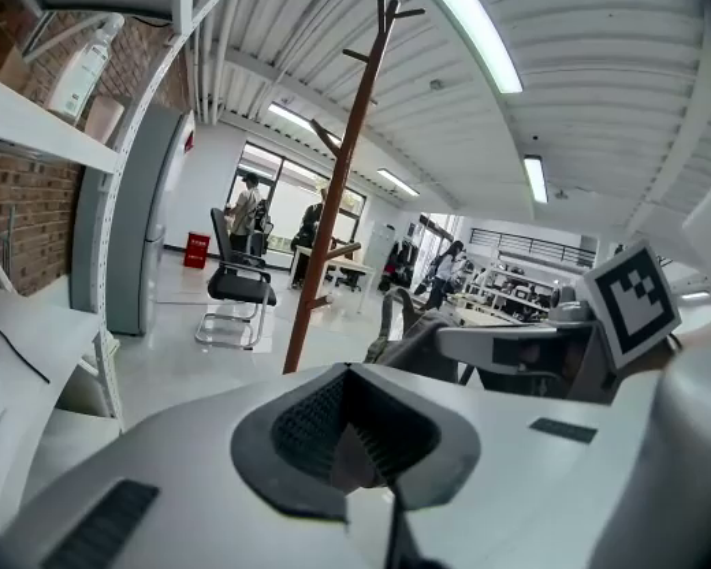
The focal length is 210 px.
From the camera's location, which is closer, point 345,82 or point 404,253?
point 345,82

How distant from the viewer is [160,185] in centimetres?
82.6

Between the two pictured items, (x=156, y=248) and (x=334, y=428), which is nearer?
(x=334, y=428)

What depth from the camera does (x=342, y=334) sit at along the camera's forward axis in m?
2.307

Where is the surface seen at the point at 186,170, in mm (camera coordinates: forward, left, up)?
(2728, 3058, 2023)

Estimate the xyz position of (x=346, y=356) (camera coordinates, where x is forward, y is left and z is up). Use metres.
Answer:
(1.881, 0.079, -0.669)

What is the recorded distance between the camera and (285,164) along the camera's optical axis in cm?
396.0

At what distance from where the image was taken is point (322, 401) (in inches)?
3.36

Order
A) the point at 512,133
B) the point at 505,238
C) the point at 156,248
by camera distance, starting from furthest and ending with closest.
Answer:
the point at 505,238 → the point at 512,133 → the point at 156,248

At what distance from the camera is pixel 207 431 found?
48 mm

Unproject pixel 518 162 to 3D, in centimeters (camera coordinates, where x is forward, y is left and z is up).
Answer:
(200.1, -212.8, 151.3)

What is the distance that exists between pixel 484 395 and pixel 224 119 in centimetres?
484.5

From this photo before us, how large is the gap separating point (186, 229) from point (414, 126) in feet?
13.877

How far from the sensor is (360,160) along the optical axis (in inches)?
148.54

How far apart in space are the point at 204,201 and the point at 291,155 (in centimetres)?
211.5

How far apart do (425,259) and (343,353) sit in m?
3.960

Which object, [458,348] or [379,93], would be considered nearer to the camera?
[458,348]

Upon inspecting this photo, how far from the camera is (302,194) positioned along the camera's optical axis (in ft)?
14.476

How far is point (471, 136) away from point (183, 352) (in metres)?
3.768

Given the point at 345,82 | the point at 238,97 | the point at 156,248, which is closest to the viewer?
the point at 156,248

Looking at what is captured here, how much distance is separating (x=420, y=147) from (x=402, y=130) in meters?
0.460

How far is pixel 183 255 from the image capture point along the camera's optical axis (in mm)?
2956

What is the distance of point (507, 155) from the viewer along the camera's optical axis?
7.210 ft
